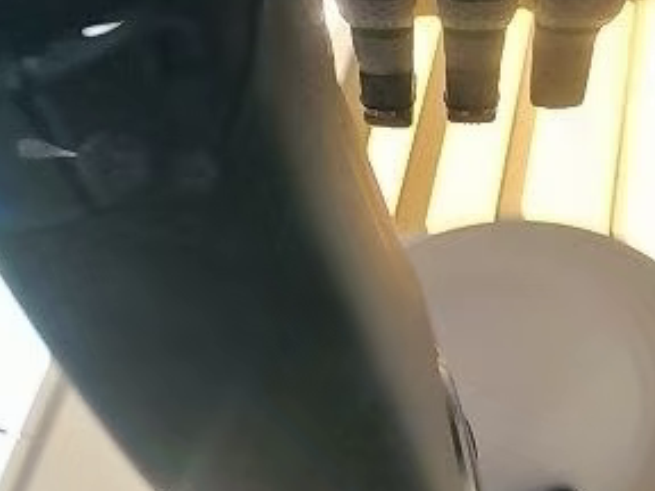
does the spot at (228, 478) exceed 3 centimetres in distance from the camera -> yes
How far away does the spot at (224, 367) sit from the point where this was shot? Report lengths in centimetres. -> The spot at (224, 367) sits about 6.8 centimetres away.
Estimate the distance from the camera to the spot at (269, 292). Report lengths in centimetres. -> I'd say 6.4 centimetres.
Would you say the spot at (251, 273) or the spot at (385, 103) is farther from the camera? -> The spot at (385, 103), it's more distant.
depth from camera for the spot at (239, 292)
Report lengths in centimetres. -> Approximately 6.3 centimetres.
